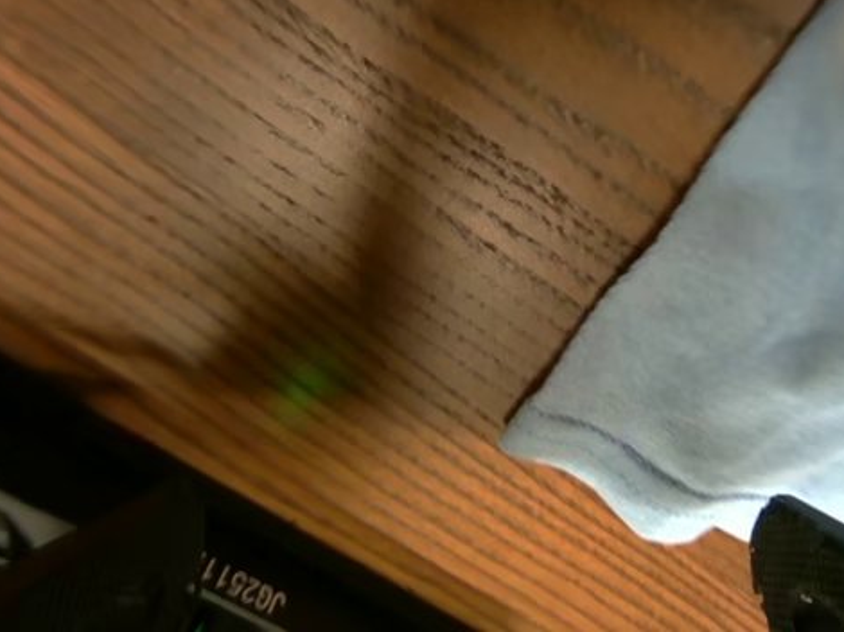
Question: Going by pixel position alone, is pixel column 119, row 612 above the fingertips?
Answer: No.

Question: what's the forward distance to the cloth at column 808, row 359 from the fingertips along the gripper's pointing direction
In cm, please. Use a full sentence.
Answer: The gripper's remaining advance to be level with the cloth at column 808, row 359 is 2.1 cm.

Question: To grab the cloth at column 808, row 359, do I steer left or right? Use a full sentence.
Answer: Horizontally, the cloth at column 808, row 359 is offset from the gripper to the right.

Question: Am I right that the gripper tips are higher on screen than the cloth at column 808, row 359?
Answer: No.

